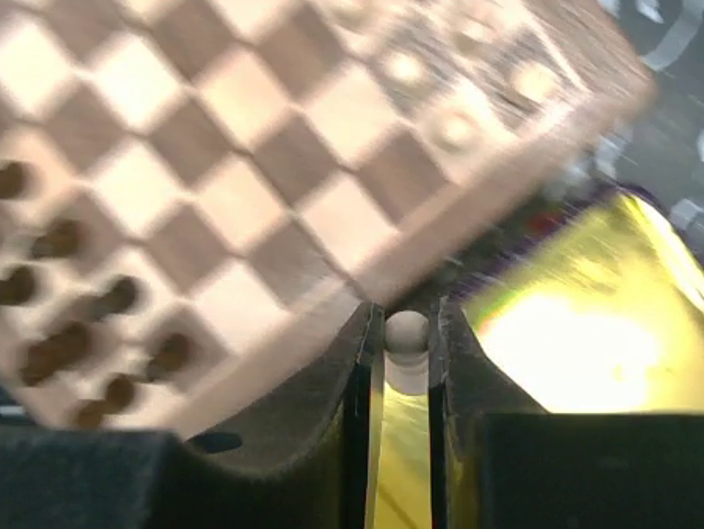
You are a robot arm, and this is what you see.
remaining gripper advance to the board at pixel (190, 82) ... 5.2 in.
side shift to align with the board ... Left: 3.5 in.
